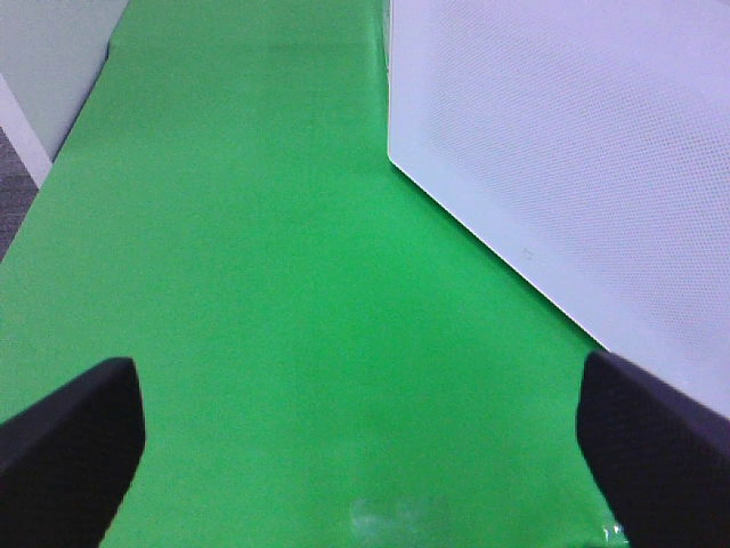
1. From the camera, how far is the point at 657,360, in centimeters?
The depth is 37.4 centimeters.
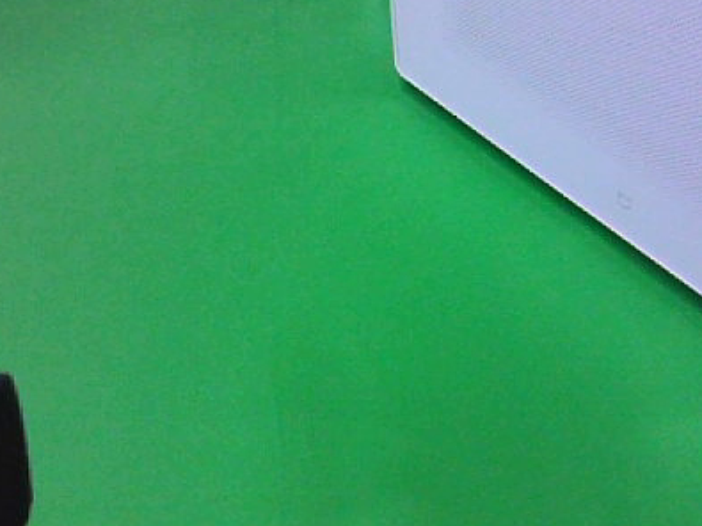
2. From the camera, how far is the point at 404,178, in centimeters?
The depth is 51.0 centimeters.
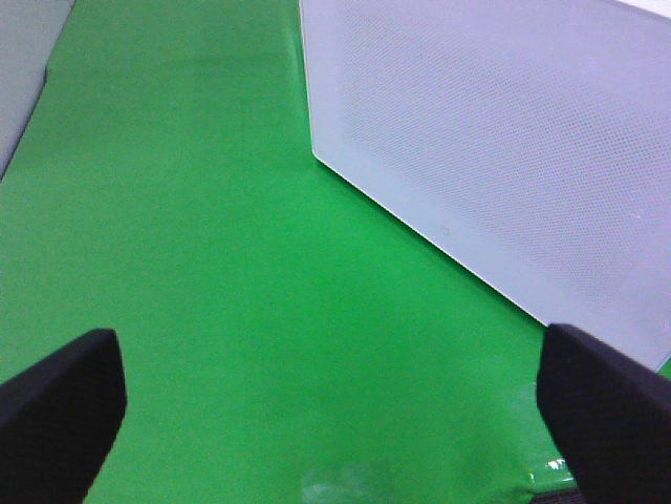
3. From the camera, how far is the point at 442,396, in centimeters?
The depth is 38.1 centimeters.
